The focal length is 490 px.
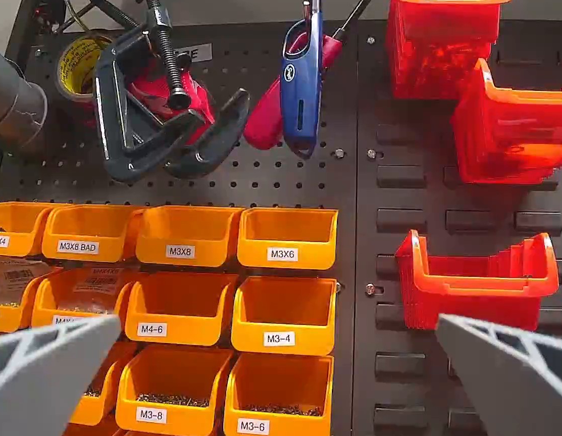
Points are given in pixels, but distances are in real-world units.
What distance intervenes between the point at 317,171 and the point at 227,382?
24.6 centimetres

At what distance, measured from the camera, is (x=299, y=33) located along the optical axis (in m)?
0.469

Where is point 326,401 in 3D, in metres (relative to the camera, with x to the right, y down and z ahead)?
(0.040, 0.158, 0.421)

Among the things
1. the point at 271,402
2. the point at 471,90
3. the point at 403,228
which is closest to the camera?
the point at 471,90

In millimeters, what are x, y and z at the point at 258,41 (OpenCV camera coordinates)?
(-27, -222, 605)

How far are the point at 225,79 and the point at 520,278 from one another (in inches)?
15.75

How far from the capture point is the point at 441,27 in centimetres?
42.5

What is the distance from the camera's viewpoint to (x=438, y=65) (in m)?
0.469

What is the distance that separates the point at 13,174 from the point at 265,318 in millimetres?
388

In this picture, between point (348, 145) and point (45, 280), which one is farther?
point (348, 145)

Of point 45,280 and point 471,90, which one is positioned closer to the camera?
point 471,90

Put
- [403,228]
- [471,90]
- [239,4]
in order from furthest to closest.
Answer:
[239,4] → [403,228] → [471,90]

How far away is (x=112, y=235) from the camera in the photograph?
0.490 m

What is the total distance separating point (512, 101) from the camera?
14.98 inches

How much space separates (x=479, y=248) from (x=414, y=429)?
0.194m

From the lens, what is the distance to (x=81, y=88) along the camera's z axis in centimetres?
55.0

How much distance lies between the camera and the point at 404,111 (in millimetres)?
558

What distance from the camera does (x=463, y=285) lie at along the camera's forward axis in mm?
349

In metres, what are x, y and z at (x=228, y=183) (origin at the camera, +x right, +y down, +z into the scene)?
(-0.060, -0.038, 0.565)

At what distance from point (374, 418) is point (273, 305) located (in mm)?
149

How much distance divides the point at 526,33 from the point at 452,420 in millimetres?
451

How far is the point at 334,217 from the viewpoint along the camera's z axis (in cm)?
48.8

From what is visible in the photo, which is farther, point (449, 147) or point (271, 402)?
point (449, 147)
